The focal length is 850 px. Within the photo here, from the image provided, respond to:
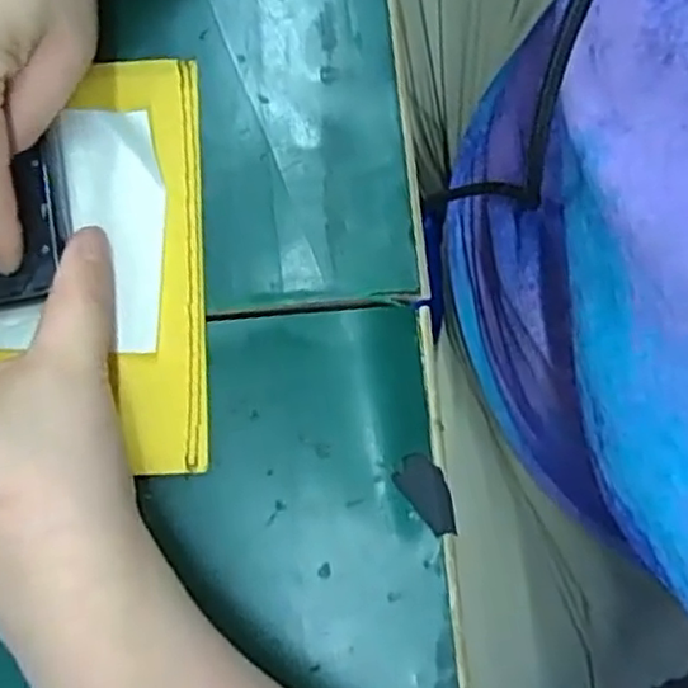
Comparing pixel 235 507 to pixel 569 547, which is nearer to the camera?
pixel 235 507

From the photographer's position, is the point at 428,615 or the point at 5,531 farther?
the point at 428,615

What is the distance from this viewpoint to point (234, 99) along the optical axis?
31.4cm

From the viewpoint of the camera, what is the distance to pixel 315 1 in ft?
1.046

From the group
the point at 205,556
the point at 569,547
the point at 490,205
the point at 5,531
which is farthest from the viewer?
the point at 569,547

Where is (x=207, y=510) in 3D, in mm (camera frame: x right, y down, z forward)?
(-49, 58, 299)

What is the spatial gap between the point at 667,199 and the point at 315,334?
4.92 inches

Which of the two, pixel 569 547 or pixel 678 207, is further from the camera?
pixel 569 547

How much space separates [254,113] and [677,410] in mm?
178

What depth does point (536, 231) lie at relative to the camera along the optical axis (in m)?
0.353

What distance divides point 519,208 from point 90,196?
0.176m

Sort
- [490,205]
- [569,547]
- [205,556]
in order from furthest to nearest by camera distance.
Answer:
1. [569,547]
2. [490,205]
3. [205,556]

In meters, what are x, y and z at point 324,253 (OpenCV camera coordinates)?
(-0.008, -0.034, 0.313)

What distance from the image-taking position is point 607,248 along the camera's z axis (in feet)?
0.909

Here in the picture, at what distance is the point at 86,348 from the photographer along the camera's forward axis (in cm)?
26.5

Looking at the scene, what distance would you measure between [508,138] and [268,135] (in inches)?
4.68

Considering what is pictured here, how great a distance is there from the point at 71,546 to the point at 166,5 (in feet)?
0.670

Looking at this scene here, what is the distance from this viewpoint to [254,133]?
313 mm

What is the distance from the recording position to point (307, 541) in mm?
300

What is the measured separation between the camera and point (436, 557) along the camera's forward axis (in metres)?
0.302

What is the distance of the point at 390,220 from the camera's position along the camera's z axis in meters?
0.313

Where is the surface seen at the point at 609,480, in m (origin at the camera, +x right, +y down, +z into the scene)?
(0.088, 0.045, 0.299)

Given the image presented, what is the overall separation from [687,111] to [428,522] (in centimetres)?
15.6
